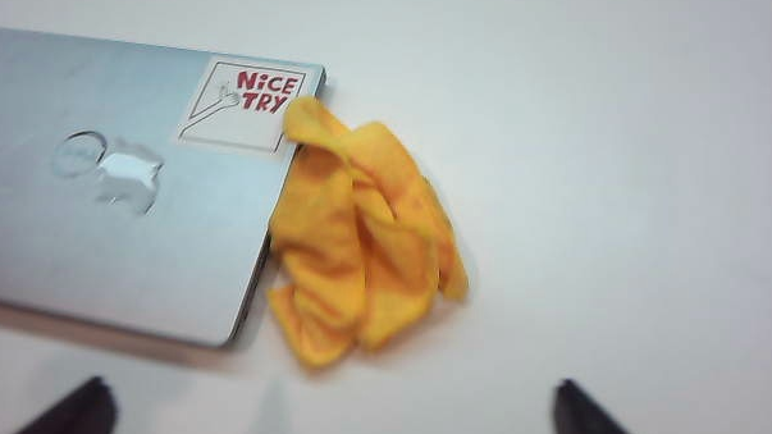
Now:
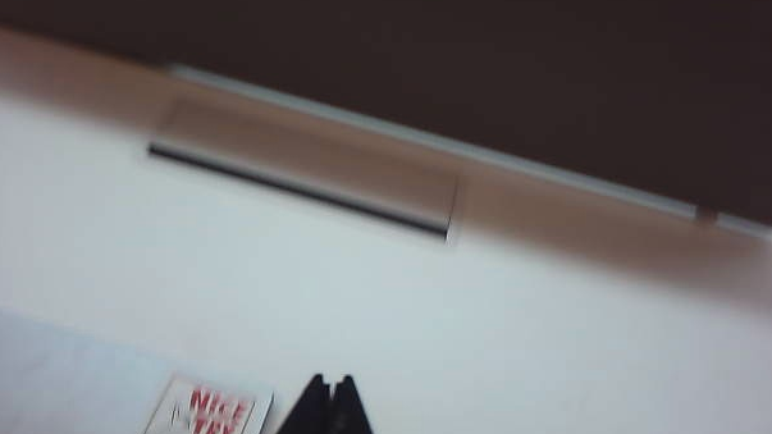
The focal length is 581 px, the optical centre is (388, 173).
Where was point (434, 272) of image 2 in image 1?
out of view
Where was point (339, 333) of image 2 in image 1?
[392, 20]
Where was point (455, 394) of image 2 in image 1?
[529, 58]
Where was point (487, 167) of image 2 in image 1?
out of view
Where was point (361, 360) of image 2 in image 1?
[419, 40]
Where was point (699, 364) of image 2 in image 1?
out of view
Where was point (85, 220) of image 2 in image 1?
out of view
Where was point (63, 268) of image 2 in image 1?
out of view
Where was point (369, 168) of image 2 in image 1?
out of view
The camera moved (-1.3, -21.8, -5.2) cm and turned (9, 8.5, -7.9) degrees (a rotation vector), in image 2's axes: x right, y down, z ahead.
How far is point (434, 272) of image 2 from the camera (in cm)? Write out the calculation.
Match in image 1: out of view, so can't triangulate
Estimated depth: about 64.3 cm
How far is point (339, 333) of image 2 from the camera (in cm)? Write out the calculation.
Match in image 1: (392, 20)
Lens distortion: small
Without the rotation = (392, 20) rotated by (-9, -8.5, 7.9) degrees = (321, 110)
Parallax in y = 110 - 333 = -223 px
Pixels from centre = 110 - 173 = -63 px
Depth = (focal length * move down - pixels from centre * move ahead) / parallax = (581 * (-21.8) - (-63) * (-5.2)) / (-223) = (-12665.8 - 327.6) / (-223) = -12993.4 / (-223) = 58.3 cm
